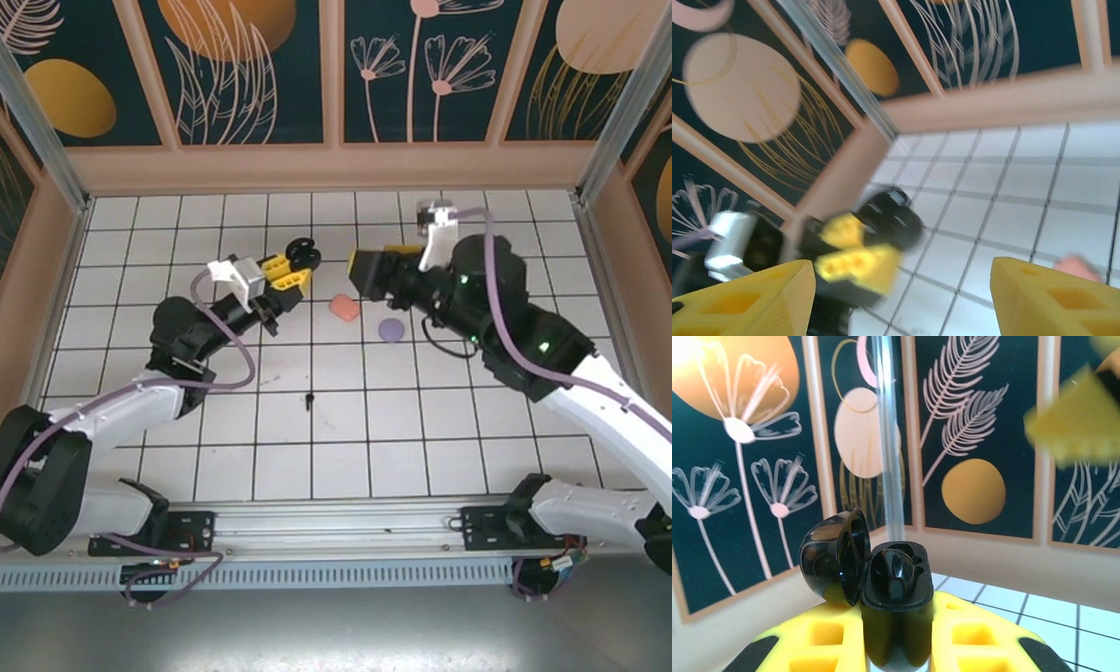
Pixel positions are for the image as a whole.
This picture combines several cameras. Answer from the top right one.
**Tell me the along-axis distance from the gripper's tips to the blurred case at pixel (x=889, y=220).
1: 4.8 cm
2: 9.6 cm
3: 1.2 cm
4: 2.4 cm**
2

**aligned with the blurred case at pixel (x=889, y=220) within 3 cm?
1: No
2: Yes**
1

